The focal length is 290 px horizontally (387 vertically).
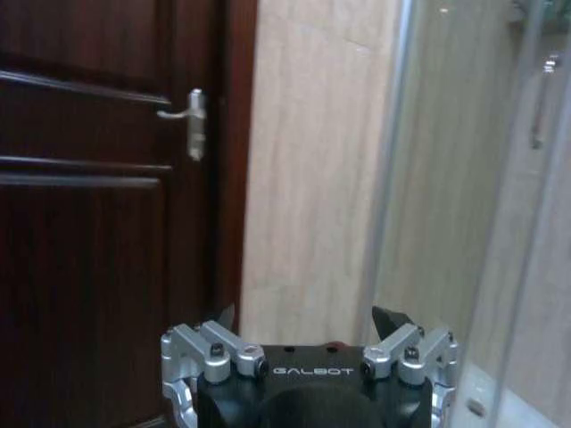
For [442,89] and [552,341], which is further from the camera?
[552,341]

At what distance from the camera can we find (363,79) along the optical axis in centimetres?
94.8

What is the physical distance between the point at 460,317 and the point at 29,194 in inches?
44.74

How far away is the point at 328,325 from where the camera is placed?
3.539ft

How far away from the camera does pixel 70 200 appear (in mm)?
720

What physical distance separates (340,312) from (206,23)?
84.5 centimetres

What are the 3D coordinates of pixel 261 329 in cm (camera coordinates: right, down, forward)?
(-9.2, 27.2, 94.2)

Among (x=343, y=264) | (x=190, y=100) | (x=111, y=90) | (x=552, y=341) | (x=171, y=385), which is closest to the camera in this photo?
(x=171, y=385)

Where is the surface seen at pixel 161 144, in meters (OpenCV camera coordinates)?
(-0.352, -0.151, 0.791)

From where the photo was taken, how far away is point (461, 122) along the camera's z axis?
821 millimetres

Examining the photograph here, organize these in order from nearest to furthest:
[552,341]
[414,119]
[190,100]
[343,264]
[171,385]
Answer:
1. [171,385]
2. [190,100]
3. [414,119]
4. [343,264]
5. [552,341]

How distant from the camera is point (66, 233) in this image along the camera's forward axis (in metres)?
0.729

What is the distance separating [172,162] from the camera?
813 millimetres

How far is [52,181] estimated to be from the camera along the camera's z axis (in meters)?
0.695

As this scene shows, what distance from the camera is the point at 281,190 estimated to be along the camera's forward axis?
2.888 feet

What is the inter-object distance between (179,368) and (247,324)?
0.785m

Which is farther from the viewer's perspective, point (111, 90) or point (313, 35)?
point (313, 35)

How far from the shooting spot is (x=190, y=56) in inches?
30.78

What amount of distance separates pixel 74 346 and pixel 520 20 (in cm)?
130.9

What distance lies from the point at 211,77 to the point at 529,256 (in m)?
0.892

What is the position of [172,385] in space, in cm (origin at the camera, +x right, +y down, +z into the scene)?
(-6.3, 6.8, 15.5)

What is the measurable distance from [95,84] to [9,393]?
63.5cm

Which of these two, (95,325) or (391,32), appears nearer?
(95,325)
